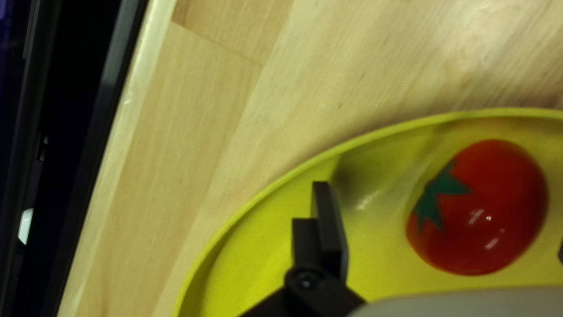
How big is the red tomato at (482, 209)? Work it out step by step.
Real size: about 5.4 cm
Opposite edges: (430, 264), (532, 159)
Size in the image = sqrt((532 - 430)^2 + (264 - 159)^2) = 146 px
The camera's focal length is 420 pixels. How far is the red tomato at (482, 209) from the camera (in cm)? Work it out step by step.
Depth = focal length * real size / size in the image = 420 * 5.4 / 146 = 15.5 cm
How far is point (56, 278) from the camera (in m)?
0.199
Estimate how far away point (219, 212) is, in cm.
18.1
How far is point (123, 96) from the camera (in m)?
0.155
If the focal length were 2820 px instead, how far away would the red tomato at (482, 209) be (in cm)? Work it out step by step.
Depth = focal length * real size / size in the image = 2820 * 5.4 / 146 = 104.3 cm
